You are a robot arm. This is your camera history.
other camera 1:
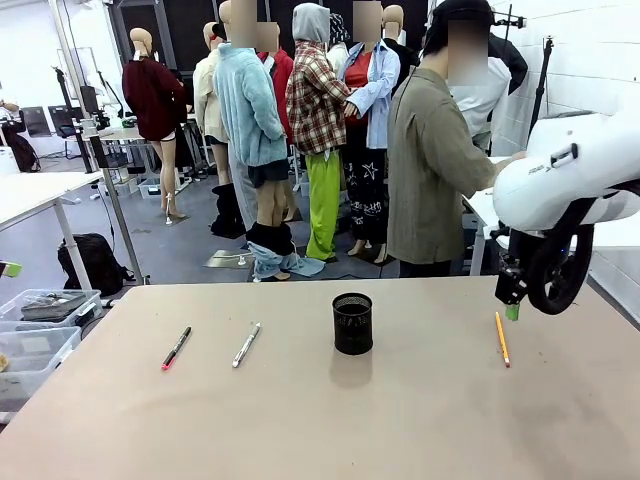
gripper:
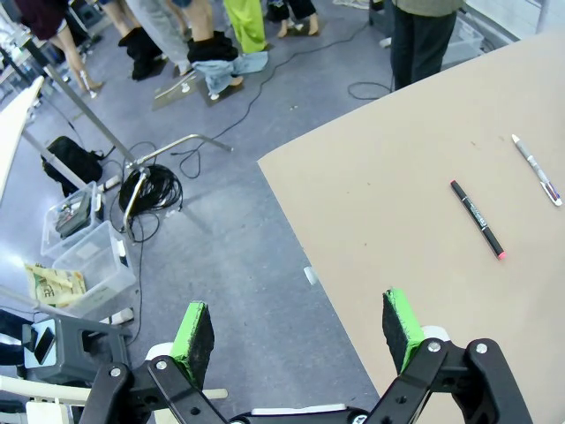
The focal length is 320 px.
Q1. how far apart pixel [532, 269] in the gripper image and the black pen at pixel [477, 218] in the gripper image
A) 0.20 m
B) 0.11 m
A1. B

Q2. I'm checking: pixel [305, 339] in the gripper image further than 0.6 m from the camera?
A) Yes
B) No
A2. A

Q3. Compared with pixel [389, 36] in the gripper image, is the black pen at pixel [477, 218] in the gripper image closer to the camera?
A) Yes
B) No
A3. A

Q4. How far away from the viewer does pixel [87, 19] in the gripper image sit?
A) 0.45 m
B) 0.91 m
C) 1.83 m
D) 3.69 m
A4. D

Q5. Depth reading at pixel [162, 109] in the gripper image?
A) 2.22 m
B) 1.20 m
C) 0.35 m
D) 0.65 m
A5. A

